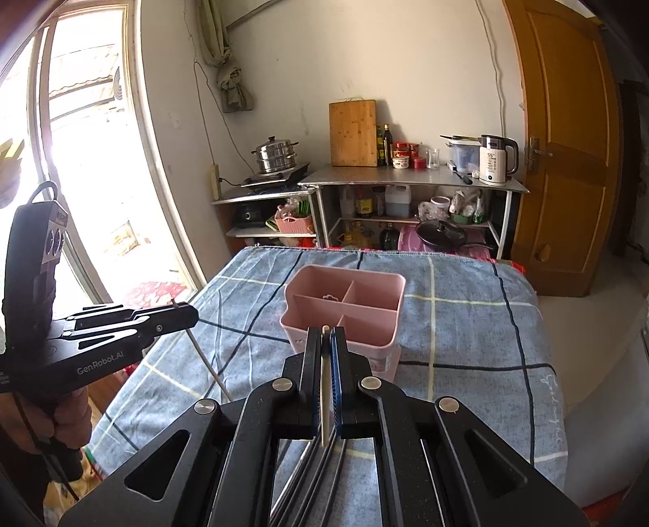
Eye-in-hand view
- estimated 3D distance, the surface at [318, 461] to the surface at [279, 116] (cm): 187.7
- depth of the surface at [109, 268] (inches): 108.1
